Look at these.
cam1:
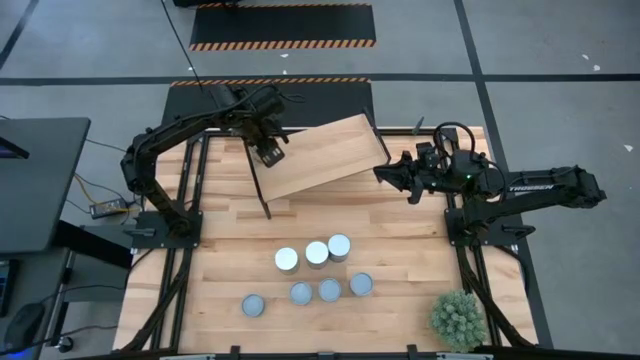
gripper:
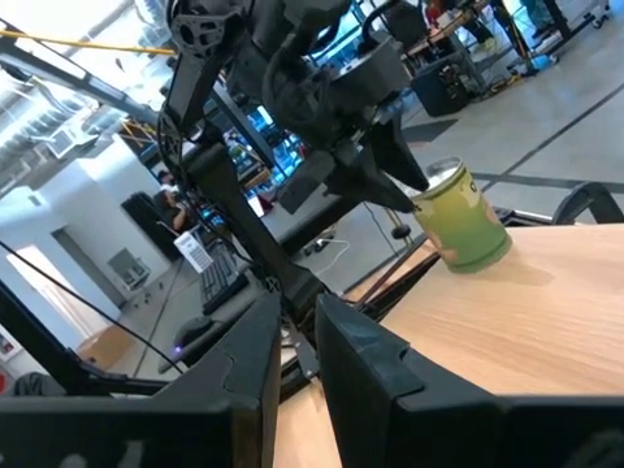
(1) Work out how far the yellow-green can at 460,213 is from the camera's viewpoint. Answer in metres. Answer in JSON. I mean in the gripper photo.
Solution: {"estimate_m": 0.40}
